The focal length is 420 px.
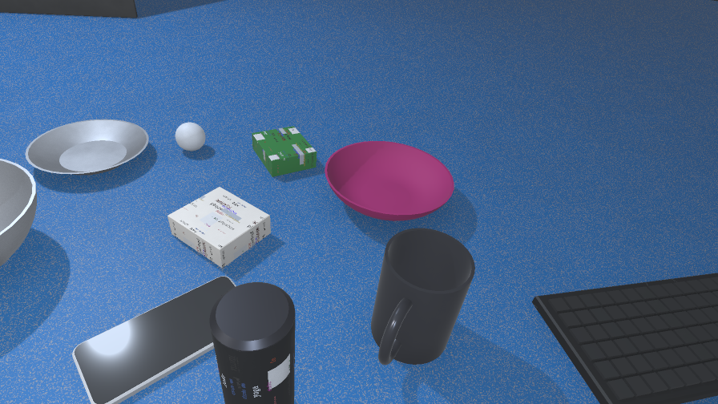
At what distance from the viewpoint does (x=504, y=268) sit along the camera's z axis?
50.8 centimetres

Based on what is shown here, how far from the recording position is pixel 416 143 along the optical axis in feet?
2.401

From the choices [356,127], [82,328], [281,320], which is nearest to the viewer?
[281,320]

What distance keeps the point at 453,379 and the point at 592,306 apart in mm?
185

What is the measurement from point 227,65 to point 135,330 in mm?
692

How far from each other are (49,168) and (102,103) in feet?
0.766

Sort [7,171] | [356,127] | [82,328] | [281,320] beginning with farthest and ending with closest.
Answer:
1. [356,127]
2. [7,171]
3. [82,328]
4. [281,320]

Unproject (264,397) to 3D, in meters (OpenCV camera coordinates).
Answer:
(-0.064, 0.132, 0.283)

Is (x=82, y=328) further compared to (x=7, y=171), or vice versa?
(x=7, y=171)

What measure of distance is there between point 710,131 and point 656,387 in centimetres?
78.9

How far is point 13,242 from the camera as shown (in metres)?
0.398

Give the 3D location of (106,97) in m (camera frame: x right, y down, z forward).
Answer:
(-0.453, -0.188, 0.752)

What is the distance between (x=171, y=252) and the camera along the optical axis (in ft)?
1.561

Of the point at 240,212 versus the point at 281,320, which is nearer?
the point at 281,320

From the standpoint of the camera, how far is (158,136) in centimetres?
66.6

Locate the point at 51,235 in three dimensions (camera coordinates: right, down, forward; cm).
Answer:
(-35.1, 3.8, 47.8)

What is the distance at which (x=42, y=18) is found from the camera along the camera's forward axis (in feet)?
3.441

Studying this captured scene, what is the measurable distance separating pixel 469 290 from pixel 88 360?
37.8 centimetres

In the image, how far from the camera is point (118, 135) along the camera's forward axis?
0.640m

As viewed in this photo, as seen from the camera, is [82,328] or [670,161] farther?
[670,161]

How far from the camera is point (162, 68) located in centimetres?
87.8

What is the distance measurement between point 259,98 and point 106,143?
28.5 cm

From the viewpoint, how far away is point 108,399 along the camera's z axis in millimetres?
334
